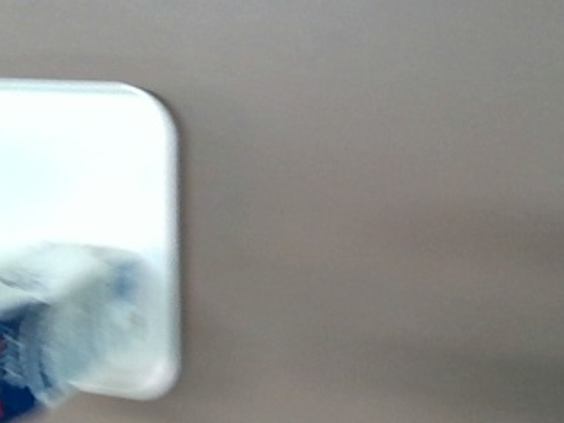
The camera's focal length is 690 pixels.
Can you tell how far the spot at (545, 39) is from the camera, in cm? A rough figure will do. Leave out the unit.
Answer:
39
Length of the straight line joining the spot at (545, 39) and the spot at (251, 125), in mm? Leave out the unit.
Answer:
178
